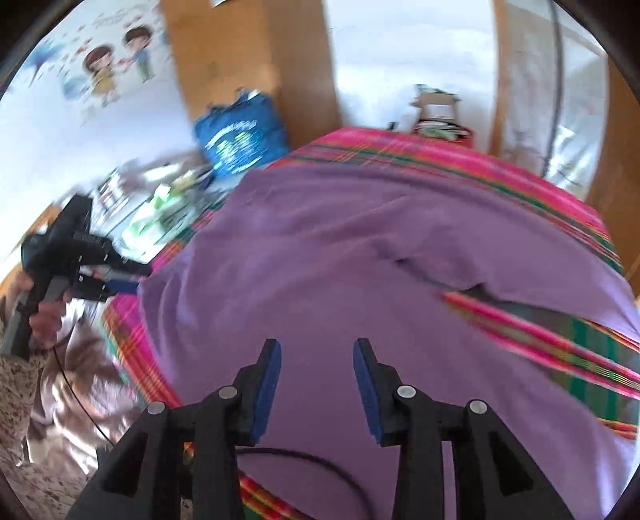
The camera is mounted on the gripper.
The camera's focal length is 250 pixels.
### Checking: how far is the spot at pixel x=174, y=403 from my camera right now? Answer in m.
Looks like 0.173 metres.

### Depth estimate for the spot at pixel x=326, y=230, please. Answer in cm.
Maybe 26.5 centimetres.

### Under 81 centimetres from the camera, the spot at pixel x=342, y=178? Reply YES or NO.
YES

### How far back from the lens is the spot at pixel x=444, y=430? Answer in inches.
About 2.3 inches from the camera.

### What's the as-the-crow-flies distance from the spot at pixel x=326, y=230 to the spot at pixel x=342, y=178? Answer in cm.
They're about 13.0 centimetres apart.

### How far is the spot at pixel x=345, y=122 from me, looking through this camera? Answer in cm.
That's 134.6 centimetres.

